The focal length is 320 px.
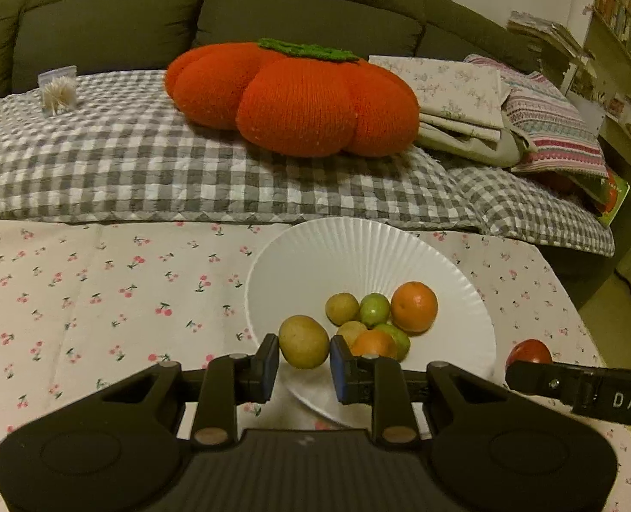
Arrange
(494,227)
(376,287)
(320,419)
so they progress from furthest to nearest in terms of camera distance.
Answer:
(494,227), (376,287), (320,419)

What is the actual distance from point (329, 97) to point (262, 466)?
0.343 meters

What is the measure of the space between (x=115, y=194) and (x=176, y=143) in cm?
9.2

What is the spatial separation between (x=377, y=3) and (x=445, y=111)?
43.7cm

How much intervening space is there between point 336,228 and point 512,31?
4.375ft

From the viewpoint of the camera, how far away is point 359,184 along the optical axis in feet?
1.271

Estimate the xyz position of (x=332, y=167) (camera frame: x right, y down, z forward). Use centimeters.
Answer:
(2.1, -11.0, 38.7)

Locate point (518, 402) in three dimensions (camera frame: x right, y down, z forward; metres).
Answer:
(0.053, 0.037, 0.064)

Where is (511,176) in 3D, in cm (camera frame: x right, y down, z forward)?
(40.7, -16.7, 55.8)

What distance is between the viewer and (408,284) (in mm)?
268

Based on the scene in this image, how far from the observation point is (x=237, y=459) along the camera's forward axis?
5.1 cm

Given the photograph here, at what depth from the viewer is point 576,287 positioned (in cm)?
68.8

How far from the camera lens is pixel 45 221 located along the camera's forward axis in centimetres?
27.1

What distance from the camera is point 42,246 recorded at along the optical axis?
0.833 ft

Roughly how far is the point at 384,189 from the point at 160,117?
314 mm

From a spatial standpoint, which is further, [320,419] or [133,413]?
[320,419]

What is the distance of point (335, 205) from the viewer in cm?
36.4

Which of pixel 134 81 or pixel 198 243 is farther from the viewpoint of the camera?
pixel 134 81

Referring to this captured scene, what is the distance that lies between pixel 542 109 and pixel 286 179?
2.048 ft

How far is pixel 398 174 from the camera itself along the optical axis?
421 millimetres

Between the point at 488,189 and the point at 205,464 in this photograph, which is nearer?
the point at 205,464

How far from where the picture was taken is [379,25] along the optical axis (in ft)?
2.218

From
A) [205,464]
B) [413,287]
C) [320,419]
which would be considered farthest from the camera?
[413,287]
